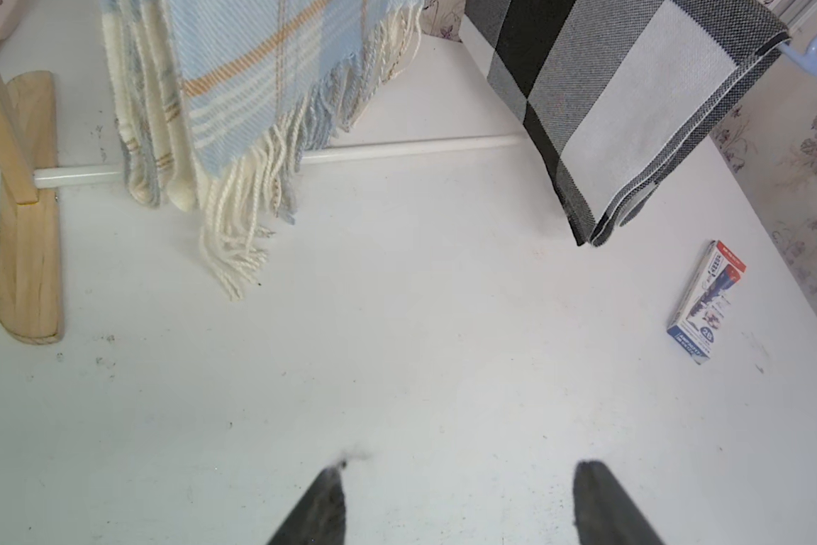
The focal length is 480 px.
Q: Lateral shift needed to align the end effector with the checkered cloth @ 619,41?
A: 4.8 inches right
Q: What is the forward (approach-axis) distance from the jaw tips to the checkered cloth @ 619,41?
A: 13.3 inches
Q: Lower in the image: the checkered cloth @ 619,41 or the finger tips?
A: the finger tips
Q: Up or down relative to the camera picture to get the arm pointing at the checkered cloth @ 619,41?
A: up
